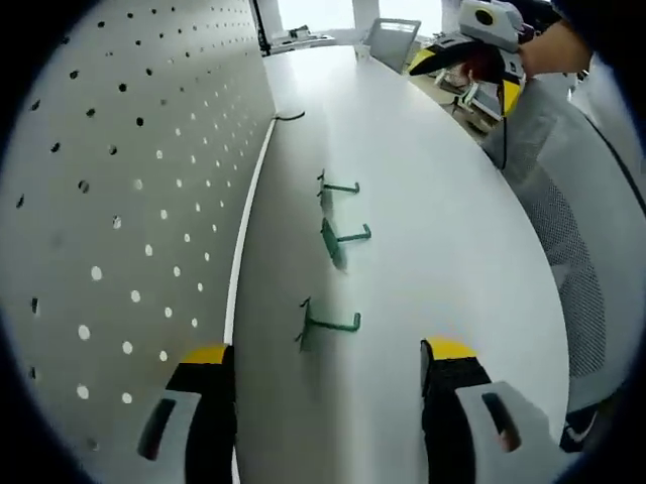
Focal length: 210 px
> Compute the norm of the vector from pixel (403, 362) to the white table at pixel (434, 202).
About 165 millimeters.
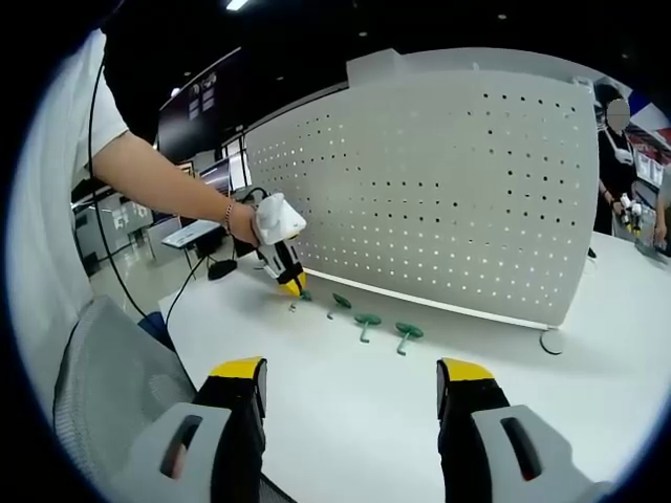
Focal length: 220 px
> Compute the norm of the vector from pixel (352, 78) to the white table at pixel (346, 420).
About 3415 millimeters.
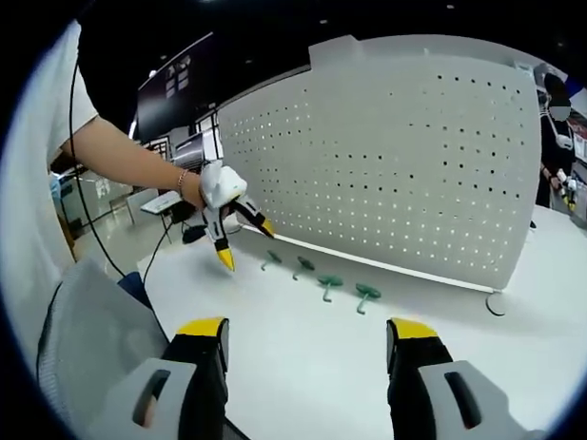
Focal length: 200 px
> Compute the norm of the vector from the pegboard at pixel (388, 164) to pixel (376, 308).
About 222 millimeters.
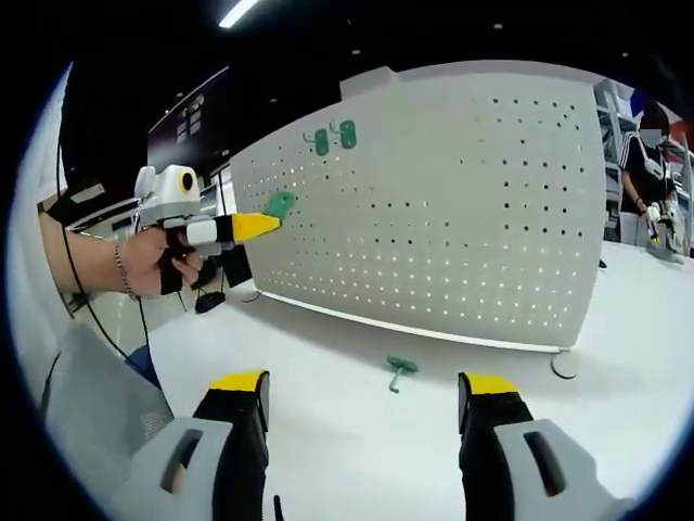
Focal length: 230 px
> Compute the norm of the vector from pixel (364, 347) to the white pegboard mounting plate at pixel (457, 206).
About 245 millimeters.
